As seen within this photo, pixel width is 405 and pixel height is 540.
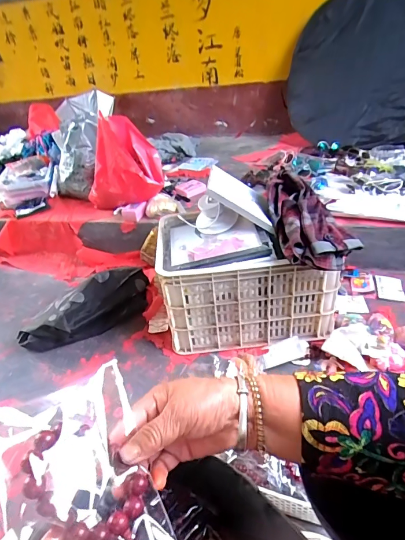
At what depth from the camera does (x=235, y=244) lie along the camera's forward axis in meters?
0.989

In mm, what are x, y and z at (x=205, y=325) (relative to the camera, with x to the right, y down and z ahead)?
(8, 160, 1048)

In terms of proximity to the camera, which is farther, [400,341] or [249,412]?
[400,341]

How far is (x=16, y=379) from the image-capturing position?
3.676 feet

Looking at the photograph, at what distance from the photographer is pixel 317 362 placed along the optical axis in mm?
1011

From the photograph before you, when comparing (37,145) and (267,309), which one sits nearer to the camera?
(267,309)

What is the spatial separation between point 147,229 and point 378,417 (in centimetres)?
130.0

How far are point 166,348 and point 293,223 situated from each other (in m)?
0.544

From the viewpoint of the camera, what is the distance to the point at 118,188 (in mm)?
1536

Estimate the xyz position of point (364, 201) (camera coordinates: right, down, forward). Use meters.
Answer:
(0.626, -0.264, 1.395)

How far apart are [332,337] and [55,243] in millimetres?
1256

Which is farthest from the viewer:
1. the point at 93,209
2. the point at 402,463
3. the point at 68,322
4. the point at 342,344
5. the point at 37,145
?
the point at 37,145

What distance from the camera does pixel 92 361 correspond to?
1.157 meters

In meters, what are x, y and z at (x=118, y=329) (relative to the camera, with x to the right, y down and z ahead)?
(-0.288, 0.205, 1.240)

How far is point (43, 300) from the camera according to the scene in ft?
4.630

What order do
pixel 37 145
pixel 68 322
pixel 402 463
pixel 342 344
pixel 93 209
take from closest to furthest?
pixel 402 463, pixel 342 344, pixel 68 322, pixel 93 209, pixel 37 145

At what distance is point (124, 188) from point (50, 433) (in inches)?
53.47

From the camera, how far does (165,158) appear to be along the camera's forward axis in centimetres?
221.6

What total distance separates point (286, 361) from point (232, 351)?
0.163 m

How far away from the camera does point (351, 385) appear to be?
0.324 m

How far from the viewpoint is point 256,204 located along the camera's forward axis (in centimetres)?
102.7

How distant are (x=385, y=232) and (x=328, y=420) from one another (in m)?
1.125

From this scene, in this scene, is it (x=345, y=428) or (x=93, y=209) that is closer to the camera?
(x=345, y=428)
